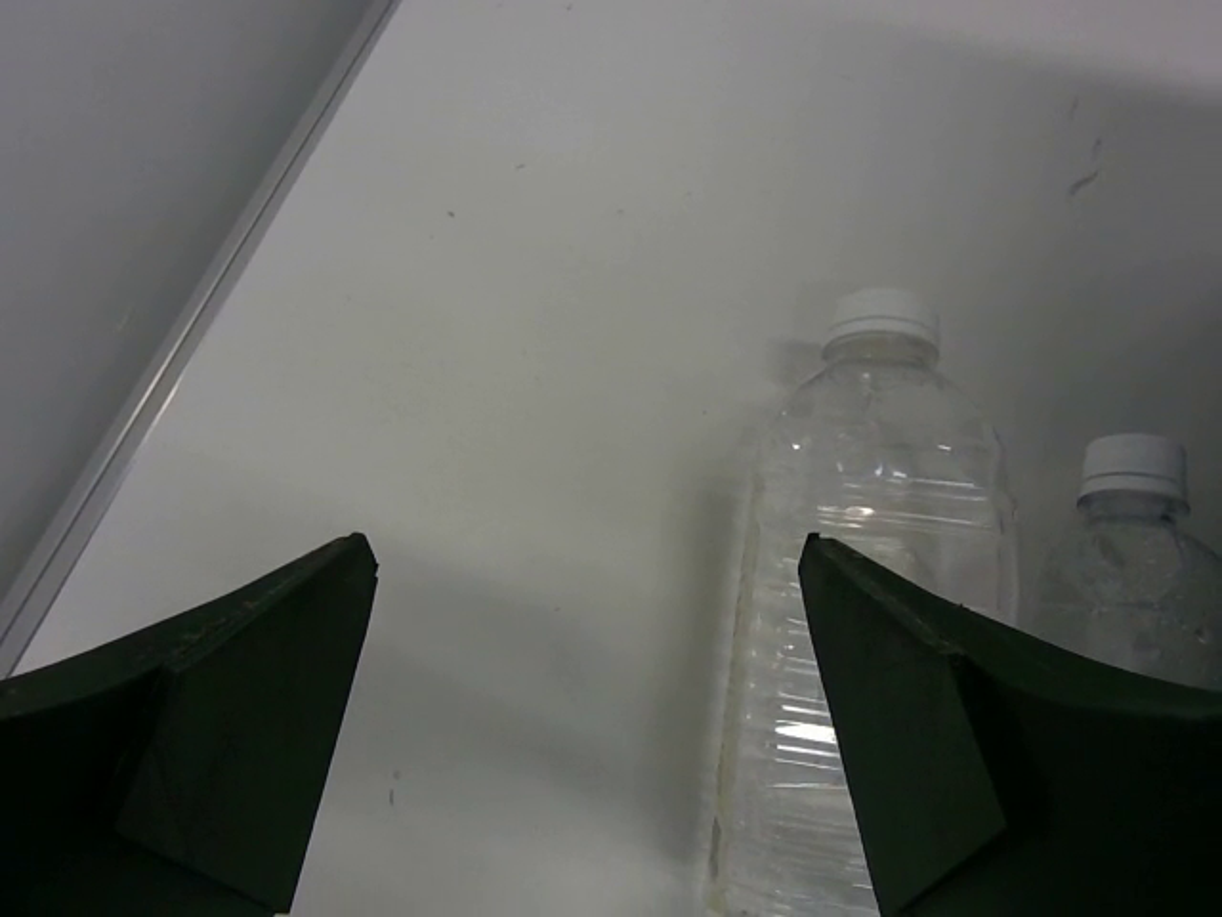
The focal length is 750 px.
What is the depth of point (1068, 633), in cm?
23.8
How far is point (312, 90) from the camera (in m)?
0.465
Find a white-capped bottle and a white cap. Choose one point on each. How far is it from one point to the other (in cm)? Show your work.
White-capped bottle: at (881, 459), depth ≈ 23.0 cm
White cap: at (1138, 463), depth ≈ 24.6 cm
Offset across the image ≈ 9.2 cm
Depth offset = 24.6 - 23.0 = 1.6 cm
Straight-line distance = √(offset across the image² + depth offset²) = √(9.2² + 1.6²) = 9.3 cm
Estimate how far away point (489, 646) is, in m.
0.290
